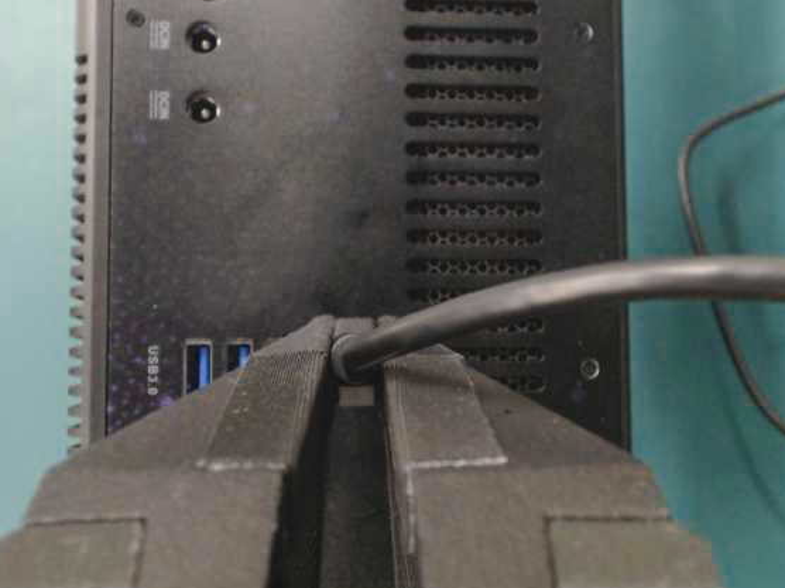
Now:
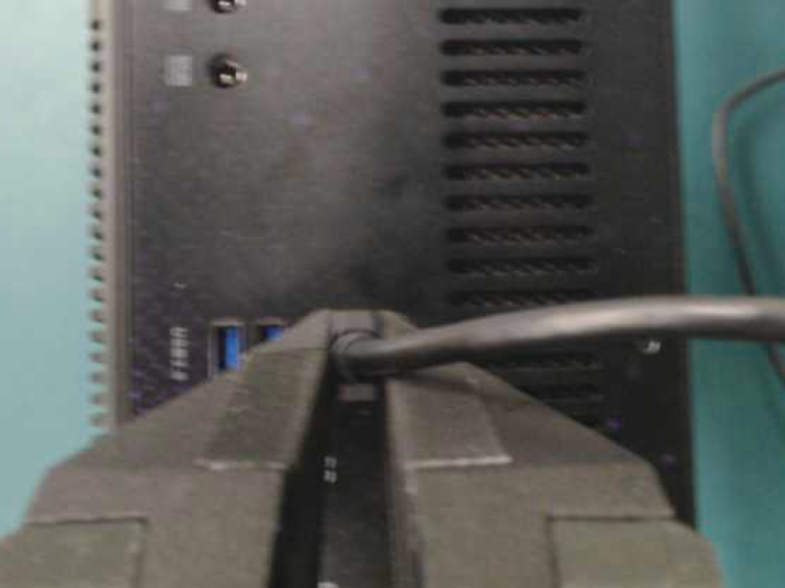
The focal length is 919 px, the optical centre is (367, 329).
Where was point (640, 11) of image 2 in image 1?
[590, 62]
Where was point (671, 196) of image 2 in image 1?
[616, 233]
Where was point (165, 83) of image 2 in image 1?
[147, 117]
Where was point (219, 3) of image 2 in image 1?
[201, 43]
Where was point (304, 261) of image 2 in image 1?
[273, 286]
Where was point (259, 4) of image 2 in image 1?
[236, 45]
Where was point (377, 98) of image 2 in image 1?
[345, 135]
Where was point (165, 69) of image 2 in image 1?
[147, 103]
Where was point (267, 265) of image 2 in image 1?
[239, 289]
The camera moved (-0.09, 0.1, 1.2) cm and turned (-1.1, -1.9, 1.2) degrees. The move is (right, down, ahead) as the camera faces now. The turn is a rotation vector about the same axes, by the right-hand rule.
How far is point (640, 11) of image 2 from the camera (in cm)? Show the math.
Match in image 1: (590, 62)
Lens distortion: small
Without the rotation = (590, 62) rotated by (1.1, 1.9, -1.2) degrees = (618, 35)
Shift in y = 35 - 11 = 24 px
Pixels from centre = 35 - 329 = -294 px
Depth = (focal length * move down - pixels from centre * move ahead) / shift = (919 * 0.1 - (-294) * 1.2) / 24 = (91.9 - (-352.8)) / 24 = 444.7 / 24 = 18.5 cm
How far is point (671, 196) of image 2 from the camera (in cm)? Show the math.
Match in image 1: (616, 233)
Lens distortion: small
Without the rotation = (616, 233) rotated by (1.1, 1.9, -1.2) degrees = (647, 209)
Shift in x = 647 - 671 = -24 px
Pixels from centre = 647 - 367 = 280 px
Depth = (focal length * move right - pixels from centre * move ahead) / shift = (919 * (-0.09) - 280 * 1.2) / (-24) = (-82.71 - 336) / (-24) = -418.71 / (-24) = 17.4 cm
